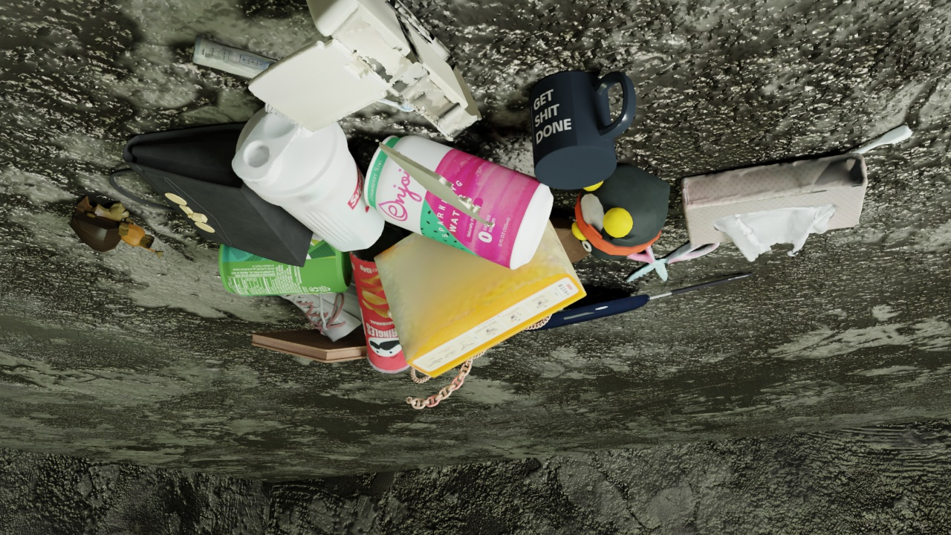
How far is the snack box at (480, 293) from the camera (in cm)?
73.6
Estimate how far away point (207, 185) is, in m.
0.682
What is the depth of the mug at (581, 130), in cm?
59.1
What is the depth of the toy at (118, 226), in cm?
77.5
